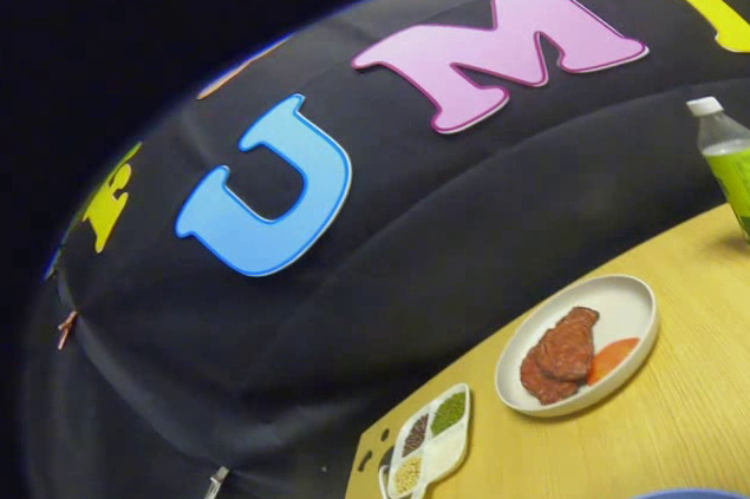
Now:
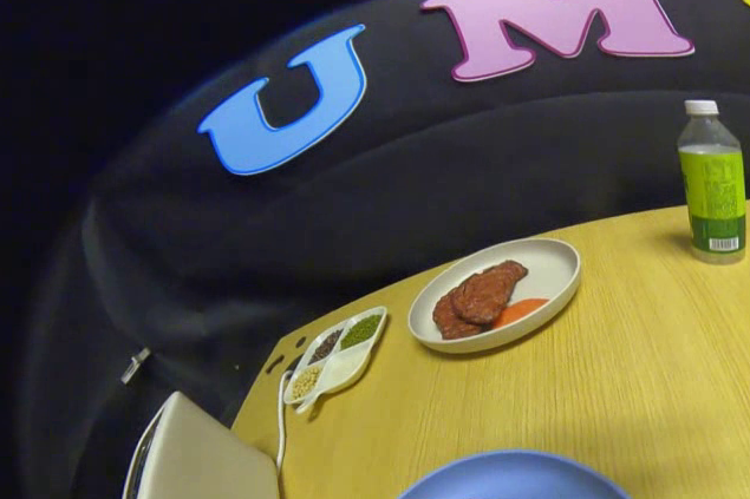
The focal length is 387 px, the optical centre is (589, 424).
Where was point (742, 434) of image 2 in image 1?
out of view
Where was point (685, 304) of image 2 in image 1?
out of view
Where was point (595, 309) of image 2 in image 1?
[685, 336]
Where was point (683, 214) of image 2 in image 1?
[726, 216]
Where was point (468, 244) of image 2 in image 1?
[526, 299]
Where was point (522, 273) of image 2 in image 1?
[595, 316]
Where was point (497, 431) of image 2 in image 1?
[634, 480]
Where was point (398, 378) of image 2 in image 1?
[506, 451]
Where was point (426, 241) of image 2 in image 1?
[480, 307]
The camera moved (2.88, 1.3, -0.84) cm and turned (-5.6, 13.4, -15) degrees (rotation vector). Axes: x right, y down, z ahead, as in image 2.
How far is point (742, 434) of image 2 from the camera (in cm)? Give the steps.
Match in image 1: out of view, so can't triangulate
Estimated depth ~ 24.6 cm
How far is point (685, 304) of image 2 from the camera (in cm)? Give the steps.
Match in image 1: out of view, so can't triangulate
Estimated depth ~ 33.6 cm
